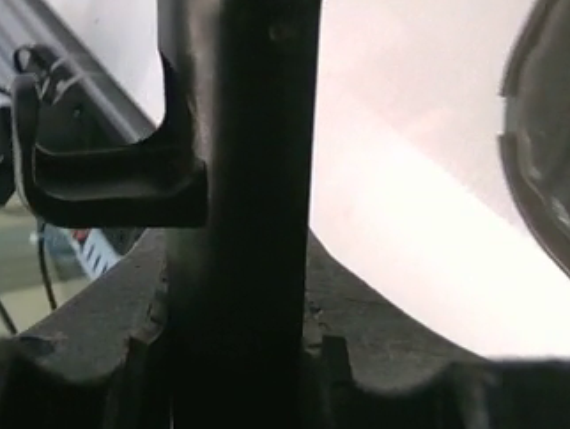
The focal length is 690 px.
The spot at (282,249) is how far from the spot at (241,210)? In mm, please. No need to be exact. 7
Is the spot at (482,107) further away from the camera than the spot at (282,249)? yep
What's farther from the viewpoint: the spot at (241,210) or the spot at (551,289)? spot at (551,289)
